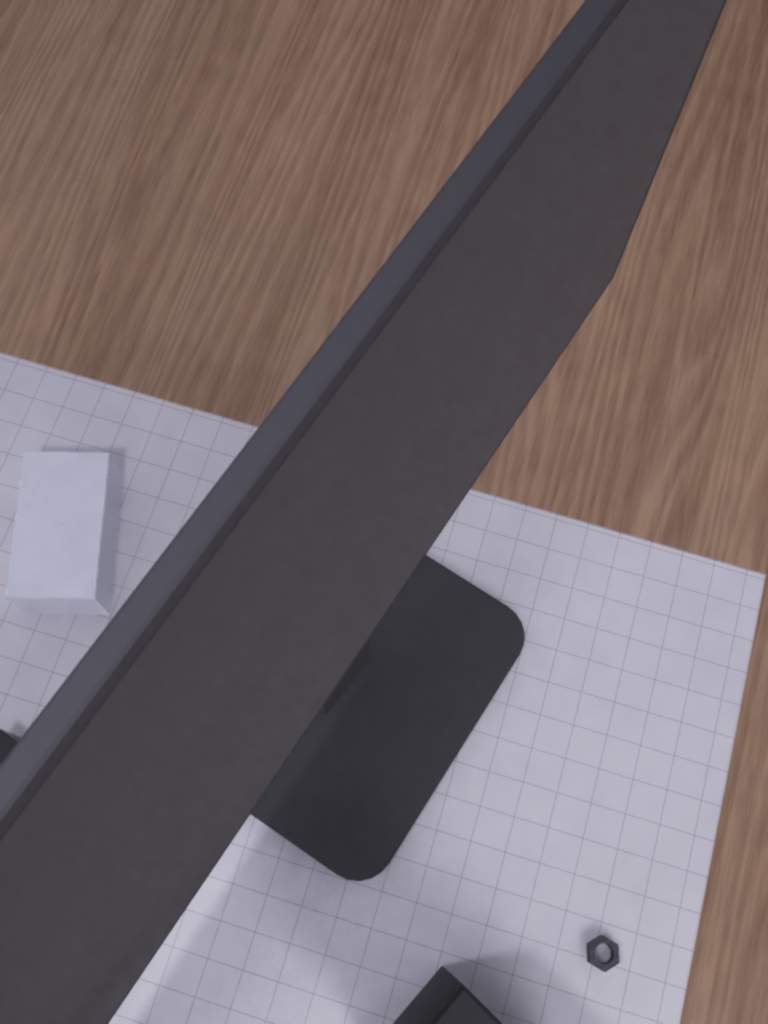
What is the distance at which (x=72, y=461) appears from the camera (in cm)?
77.1

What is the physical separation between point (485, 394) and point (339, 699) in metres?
0.313

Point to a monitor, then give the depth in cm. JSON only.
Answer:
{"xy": [336, 550], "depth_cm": 40.6}

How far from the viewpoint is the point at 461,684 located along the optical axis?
0.760 m

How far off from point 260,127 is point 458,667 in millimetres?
1194

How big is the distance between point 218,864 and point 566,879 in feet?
0.768

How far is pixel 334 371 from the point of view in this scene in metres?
0.279

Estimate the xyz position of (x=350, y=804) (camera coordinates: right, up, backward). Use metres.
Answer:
(-0.023, -0.198, -0.731)

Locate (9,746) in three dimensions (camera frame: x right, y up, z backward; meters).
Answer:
(-0.244, -0.153, -0.705)

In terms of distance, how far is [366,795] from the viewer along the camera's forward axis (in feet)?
2.406

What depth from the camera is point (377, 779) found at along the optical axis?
0.737 meters

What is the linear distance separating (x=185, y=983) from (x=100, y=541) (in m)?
0.298

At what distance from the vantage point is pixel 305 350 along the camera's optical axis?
5.130 ft

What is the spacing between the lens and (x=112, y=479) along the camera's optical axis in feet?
2.569

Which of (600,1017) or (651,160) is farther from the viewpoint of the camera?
(600,1017)

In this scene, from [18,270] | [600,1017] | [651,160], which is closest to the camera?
[651,160]

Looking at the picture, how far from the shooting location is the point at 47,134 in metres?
1.679

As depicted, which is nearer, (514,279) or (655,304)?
(514,279)
